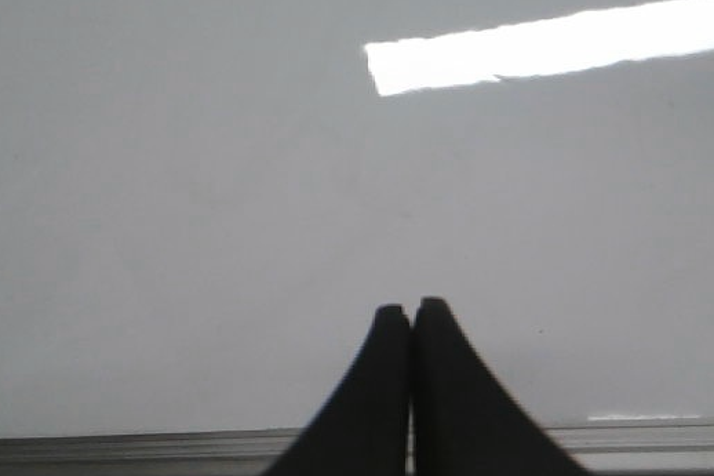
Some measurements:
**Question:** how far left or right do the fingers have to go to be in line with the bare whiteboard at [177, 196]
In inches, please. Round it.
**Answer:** left: 4

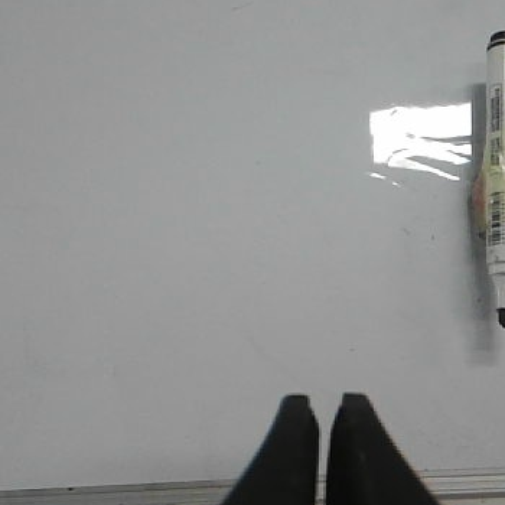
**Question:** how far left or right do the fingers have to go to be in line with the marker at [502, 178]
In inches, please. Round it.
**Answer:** right: 3

